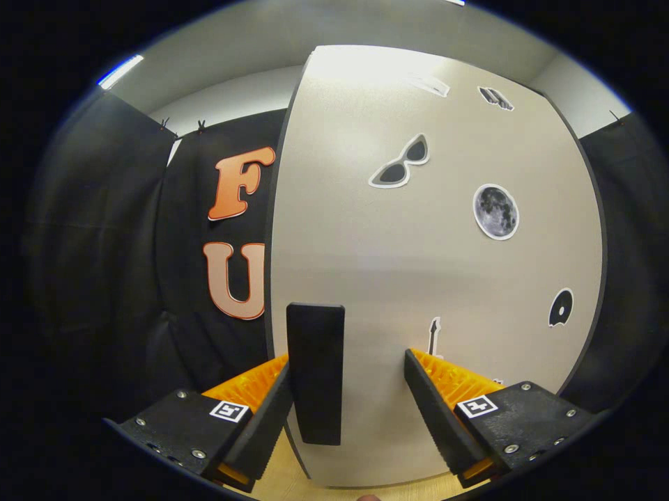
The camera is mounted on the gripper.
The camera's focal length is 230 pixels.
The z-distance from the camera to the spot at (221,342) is 76.0 cm.
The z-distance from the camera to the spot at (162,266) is 73.9 cm.
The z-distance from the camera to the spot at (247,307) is 74.0 cm.
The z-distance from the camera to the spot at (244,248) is 75.5 cm.
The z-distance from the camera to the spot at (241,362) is 74.3 cm.
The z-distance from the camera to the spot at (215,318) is 76.5 cm.
